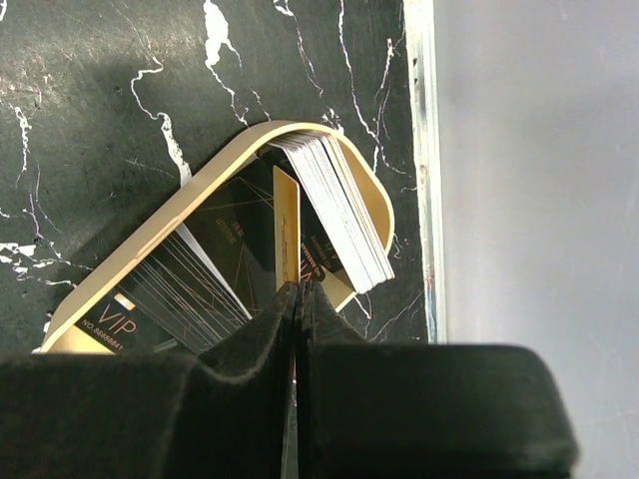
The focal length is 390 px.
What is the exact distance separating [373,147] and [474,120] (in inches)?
3.10

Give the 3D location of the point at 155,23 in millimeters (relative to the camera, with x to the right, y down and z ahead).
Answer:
(-75, -100, 176)

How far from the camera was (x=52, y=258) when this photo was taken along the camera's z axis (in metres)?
0.191

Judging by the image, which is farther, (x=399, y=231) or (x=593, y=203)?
(x=399, y=231)

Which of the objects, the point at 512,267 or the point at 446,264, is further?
the point at 446,264

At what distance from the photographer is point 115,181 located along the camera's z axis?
19.1cm

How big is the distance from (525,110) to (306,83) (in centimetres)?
13.0

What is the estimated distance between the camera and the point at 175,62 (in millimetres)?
185

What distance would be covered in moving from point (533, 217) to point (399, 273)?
0.318 feet

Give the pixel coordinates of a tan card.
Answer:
[287,225]

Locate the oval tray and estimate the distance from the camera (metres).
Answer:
[200,190], 0.173 metres

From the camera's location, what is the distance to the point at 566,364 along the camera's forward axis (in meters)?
0.268

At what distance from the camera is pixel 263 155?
0.671ft

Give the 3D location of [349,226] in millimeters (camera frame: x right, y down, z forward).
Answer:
(14, -8, 186)

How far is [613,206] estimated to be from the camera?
0.203 m

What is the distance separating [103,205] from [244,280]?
0.079 metres

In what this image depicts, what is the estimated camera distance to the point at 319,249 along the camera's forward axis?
229 millimetres

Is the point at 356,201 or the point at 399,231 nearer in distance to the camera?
the point at 356,201

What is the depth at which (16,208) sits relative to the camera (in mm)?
178
